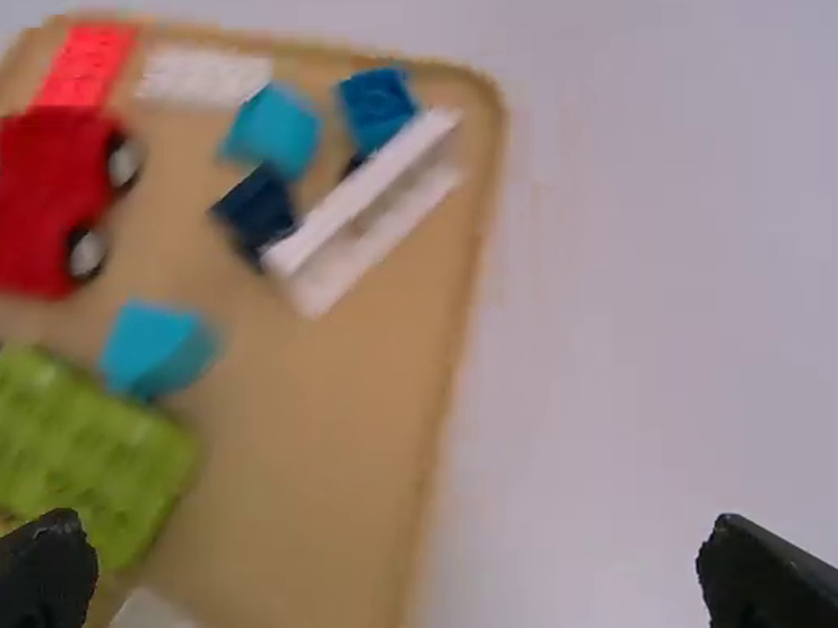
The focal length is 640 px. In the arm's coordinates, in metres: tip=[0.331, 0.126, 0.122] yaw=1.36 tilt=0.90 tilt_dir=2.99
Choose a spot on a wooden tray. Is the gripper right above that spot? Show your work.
Wooden tray: pixel (346, 460)
Spot straight below the gripper: (421, 588)
Offset right in the picture ≈ -0.029 m
Offset up in the picture ≈ 0.048 m
Picture right, in the arm's axes = (cos(yaw), sin(yaw)) = (cos(1.36), sin(1.36)) = (0.209, 0.978)
Picture up, in the arm's axes = (-sin(yaw), cos(yaw)) = (-0.978, 0.209)
Move = offset right * picture right + offset up * picture up = -0.029 * (0.209, 0.978) + 0.048 * (-0.978, 0.209) = (-0.053, -0.018) m
New position = tip + move = (0.331, 0.126) + (-0.053, -0.018) = (0.278, 0.108) m
Length of the move = sqrt((-0.053)^2 + (-0.018)^2) = 0.056 m
Lined up (within 0.02 m)? 0.056 >= 0.02, so no
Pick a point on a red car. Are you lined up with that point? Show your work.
Red car: pixel (39, 200)
Spot straight below the gripper: (421, 588)
Offset right in the picture ≈ -0.165 m
Offset up in the picture ≈ 0.157 m
Picture right, in the arm's axes = (cos(yaw), sin(yaw)) = (cos(1.36), sin(1.36)) = (0.209, 0.978)
Picture up, in the arm's axes = (-sin(yaw), cos(yaw)) = (-0.978, 0.209)
Move = offset right * picture right + offset up * picture up = -0.165 * (0.209, 0.978) + 0.157 * (-0.978, 0.209) = (-0.188, -0.129) m
New position = tip + move = (0.331, 0.126) + (-0.188, -0.129) = (0.143, -0.003) m
Length of the move = sqrt((-0.188)^2 + (-0.129)^2) = 0.228 m
Lined up (within 0.02 m)? 0.228 >= 0.02, so no
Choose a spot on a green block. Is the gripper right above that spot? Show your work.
Green block: pixel (59, 442)
Spot straight below the gripper: (421, 588)
Offset right in the picture ≈ -0.134 m
Offset up in the picture ≈ 0.050 m
Picture right, in the arm's axes = (cos(yaw), sin(yaw)) = (cos(1.36), sin(1.36)) = (0.209, 0.978)
Picture up, in the arm's axes = (-sin(yaw), cos(yaw)) = (-0.978, 0.209)
Move = offset right * picture right + offset up * picture up = -0.134 * (0.209, 0.978) + 0.050 * (-0.978, 0.209) = (-0.077, -0.121) m
New position = tip + move = (0.331, 0.126) + (-0.077, -0.121) = (0.254, 0.005) m
Length of the move = sqrt((-0.077)^2 + (-0.121)^2) = 0.143 m
Lined up (within 0.02 m)? 0.143 >= 0.02, so no
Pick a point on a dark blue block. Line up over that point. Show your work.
Dark blue block: pixel (254, 215)
Spot straight below the gripper: (421, 588)
Offset right in the picture ≈ -0.065 m
Offset up in the picture ≈ 0.142 m
Picture right, in the arm's axes = (cos(yaw), sin(yaw)) = (cos(1.36), sin(1.36)) = (0.209, 0.978)
Picture up, in the arm's axes = (-sin(yaw), cos(yaw)) = (-0.978, 0.209)
Move = offset right * picture right + offset up * picture up = -0.065 * (0.209, 0.978) + 0.142 * (-0.978, 0.209) = (-0.152, -0.034) m
New position = tip + move = (0.331, 0.126) + (-0.152, -0.034) = (0.179, 0.092) m
Length of the move = sqrt((-0.152)^2 + (-0.034)^2) = 0.156 m
Lined up to begin with (within 0.02 m)? 0.156 >= 0.02, so no
